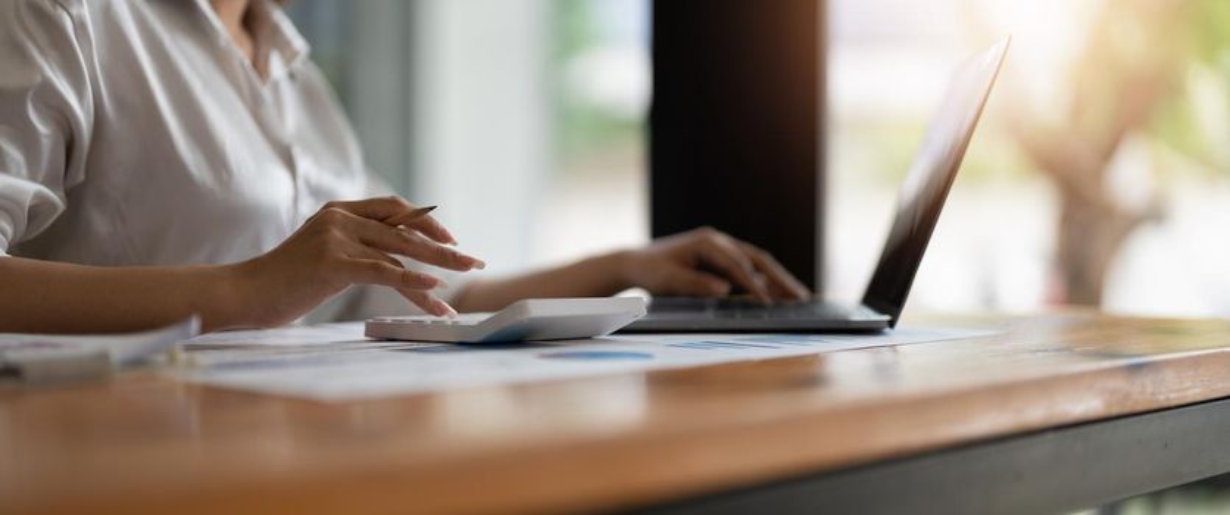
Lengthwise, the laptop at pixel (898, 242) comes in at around 0.32 metres.
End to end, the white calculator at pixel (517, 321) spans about 0.16 metres.
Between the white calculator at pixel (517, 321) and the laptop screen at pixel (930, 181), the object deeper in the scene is the laptop screen.
